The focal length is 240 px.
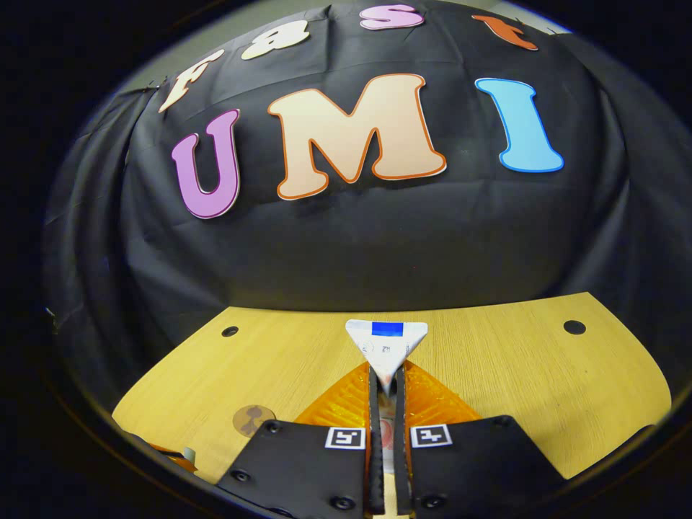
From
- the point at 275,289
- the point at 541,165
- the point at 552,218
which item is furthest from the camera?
the point at 275,289

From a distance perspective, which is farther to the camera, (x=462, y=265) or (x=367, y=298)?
(x=367, y=298)

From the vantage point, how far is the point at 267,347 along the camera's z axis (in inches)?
18.66

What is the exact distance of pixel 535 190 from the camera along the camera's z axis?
1.101 ft

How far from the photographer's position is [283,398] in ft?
1.05

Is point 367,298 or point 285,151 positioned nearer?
point 285,151

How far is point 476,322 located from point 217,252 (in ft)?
2.16

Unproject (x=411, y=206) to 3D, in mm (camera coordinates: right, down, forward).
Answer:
(127, -120, 430)

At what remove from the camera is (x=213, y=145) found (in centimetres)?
43.2

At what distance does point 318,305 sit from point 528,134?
68.1cm

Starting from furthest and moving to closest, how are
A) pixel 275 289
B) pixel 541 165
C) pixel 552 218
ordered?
1. pixel 275 289
2. pixel 552 218
3. pixel 541 165

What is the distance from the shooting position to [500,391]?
23.0cm

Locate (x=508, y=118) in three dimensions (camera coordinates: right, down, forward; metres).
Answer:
(0.313, -0.344, 0.298)

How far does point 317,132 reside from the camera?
1.377 ft

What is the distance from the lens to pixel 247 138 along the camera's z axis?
1.470 ft

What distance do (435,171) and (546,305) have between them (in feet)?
1.40

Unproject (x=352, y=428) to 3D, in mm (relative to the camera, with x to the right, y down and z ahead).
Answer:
(-2, 71, 64)

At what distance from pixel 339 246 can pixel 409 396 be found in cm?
42.9

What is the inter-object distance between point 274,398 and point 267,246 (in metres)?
0.39

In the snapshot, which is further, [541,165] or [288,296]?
[288,296]

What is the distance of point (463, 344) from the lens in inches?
14.15

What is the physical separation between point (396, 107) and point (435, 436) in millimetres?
531

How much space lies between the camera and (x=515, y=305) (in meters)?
0.41
